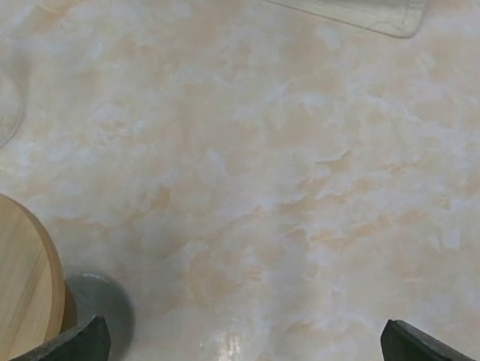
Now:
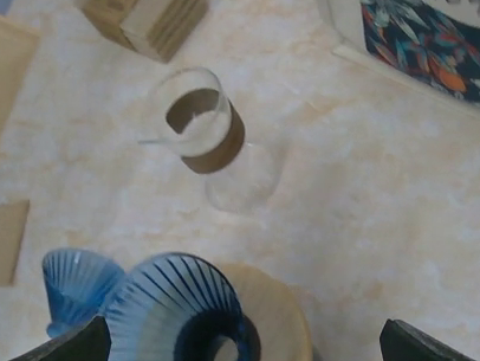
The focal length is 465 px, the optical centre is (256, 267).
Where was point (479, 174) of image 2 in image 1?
[240, 47]
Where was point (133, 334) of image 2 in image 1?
out of view
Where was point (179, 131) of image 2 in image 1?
out of view
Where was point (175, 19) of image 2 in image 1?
out of view
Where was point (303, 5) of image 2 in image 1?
out of view
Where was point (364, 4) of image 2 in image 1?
out of view
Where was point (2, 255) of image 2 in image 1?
out of view
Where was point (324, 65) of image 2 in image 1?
out of view
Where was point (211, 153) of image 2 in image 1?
out of view
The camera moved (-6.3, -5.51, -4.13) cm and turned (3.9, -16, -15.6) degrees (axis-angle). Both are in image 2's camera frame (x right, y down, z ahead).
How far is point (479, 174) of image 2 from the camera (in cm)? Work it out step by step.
Match in image 1: (240, 47)
Lens distortion: small
With the camera's turn undone = (240, 47) rotated by (-3.9, 16, 15.6) degrees = (427, 97)
Shift in y = 97 - 174 = -77 px
Pixels from centre = 97 - 267 = -170 px
Depth = (focal length * move down - pixels from centre * move ahead) / shift = (465 * (-5.51) - (-170) * (-4.13)) / (-77) = (-2562.15 - 702.1) / (-77) = -3264.25 / (-77) = 42.4 cm
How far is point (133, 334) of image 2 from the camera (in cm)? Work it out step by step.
Match in image 1: out of view, so can't triangulate
Depth: about 27.1 cm
